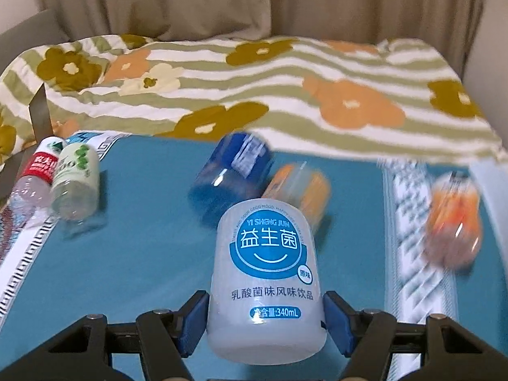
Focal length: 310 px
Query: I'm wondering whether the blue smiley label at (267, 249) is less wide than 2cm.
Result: no
